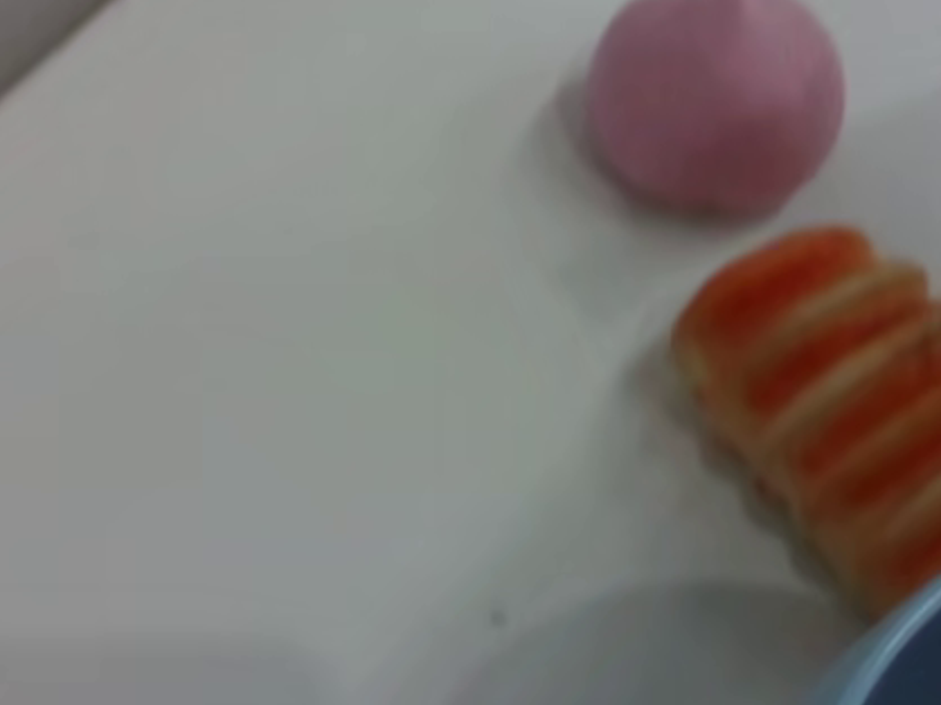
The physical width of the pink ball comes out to 0.064 m.
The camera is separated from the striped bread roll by 0.294 m.
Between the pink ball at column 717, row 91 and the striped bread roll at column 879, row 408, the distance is 0.090 m.
